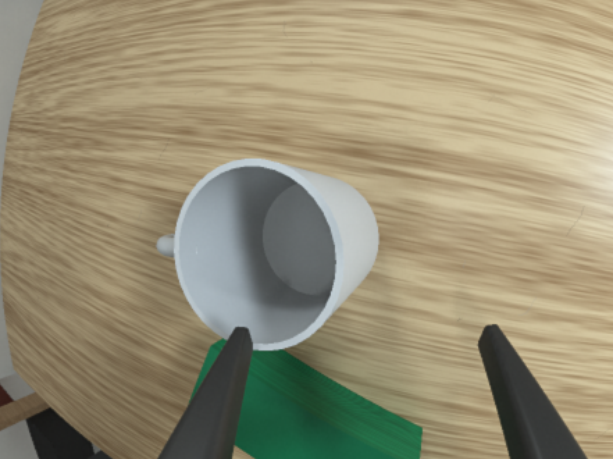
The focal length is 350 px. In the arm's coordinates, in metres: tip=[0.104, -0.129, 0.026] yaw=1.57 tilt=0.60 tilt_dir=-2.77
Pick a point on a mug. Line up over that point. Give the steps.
Mug: at (270, 249)
Spot straight below the gripper: (393, 286)
Offset right in the image ≈ -0.080 m
Offset up in the image ≈ 0.020 m
Image right, in the arm's axes = (cos(yaw), sin(yaw)) = (cos(1.57), sin(1.57)) = (0.001, 1.000)
Image up, in the arm's axes = (-sin(yaw), cos(yaw)) = (-1.000, 0.001)
Move = offset right * image right + offset up * image up = -0.080 * (0.001, 1.000) + 0.020 * (-1.000, 0.001) = (-0.020, -0.080) m
Target = tip + move = (0.104, -0.129) + (-0.020, -0.080) = (0.084, -0.209) m
Length of the move = sqrt((-0.020)^2 + (-0.080)^2) = 0.082 m
Already lined up (within 0.02 m)? 0.082 >= 0.02, so no
